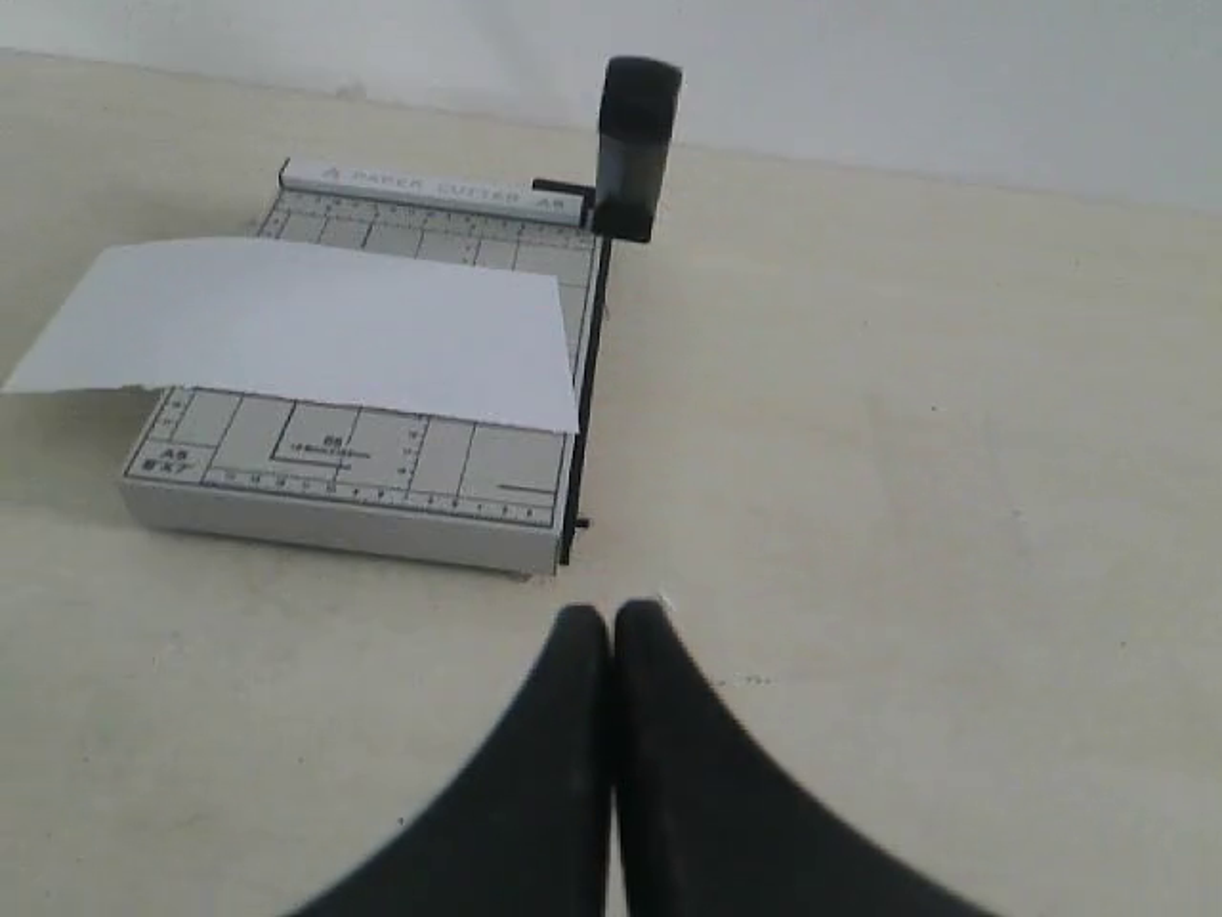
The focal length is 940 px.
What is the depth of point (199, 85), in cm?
64.8
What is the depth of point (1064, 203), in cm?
63.8
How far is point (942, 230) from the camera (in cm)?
60.4
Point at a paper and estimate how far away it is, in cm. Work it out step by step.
Pixel: (260, 316)
Edge pixels: (60, 310), (566, 347)
Apparent size = √((566 - 60)² + (347 - 310)²) = 507 px
Physical size ≈ 24.9 cm
Distance from the camera = focal length × physical size / apparent size = 940 × 24.9 / 507 = 46.2 cm
